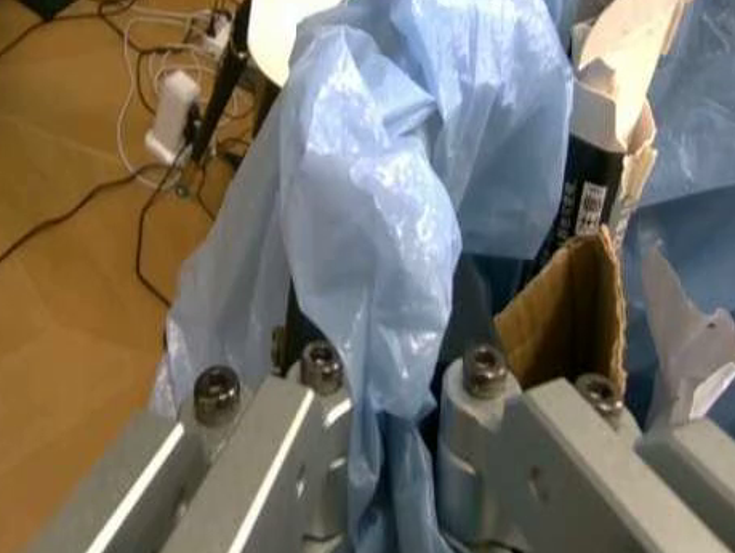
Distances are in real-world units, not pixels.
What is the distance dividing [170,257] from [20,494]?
1.542ft

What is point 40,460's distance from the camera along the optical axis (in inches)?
32.28

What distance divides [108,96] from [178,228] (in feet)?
1.185

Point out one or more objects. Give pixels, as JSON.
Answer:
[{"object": "bag", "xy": [381, 218]}]

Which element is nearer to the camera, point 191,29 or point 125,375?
point 125,375

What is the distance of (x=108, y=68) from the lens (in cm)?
133.7

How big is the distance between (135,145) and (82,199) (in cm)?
20.2

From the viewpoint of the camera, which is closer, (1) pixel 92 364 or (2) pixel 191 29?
(1) pixel 92 364

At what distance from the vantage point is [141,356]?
995mm

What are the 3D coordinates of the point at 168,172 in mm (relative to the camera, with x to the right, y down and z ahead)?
(-501, -197, 1263)

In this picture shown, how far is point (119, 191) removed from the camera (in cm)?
116.0

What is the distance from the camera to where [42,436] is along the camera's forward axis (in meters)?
0.838

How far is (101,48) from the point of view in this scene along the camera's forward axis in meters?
1.361

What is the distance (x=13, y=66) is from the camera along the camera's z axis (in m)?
1.178

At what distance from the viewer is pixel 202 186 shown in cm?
130.0

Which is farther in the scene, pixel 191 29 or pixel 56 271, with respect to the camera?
pixel 191 29

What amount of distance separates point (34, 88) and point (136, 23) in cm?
40.3

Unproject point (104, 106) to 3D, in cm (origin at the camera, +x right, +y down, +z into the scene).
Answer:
(-67.5, -32.7, 126.6)
